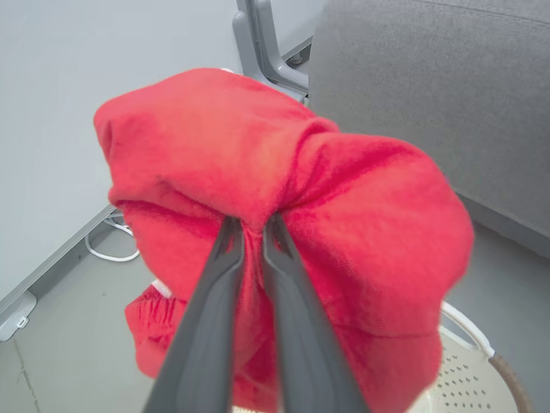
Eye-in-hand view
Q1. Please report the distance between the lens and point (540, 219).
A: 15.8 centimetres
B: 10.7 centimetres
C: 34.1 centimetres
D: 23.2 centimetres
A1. C

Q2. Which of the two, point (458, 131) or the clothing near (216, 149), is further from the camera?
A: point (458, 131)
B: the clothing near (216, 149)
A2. A

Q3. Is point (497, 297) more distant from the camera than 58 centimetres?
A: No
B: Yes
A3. A

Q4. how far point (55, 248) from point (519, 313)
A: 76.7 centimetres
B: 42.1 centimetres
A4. A

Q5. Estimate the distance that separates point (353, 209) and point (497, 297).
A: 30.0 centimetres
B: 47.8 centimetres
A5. B

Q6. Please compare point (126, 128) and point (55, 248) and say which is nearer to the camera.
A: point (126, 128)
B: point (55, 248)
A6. A

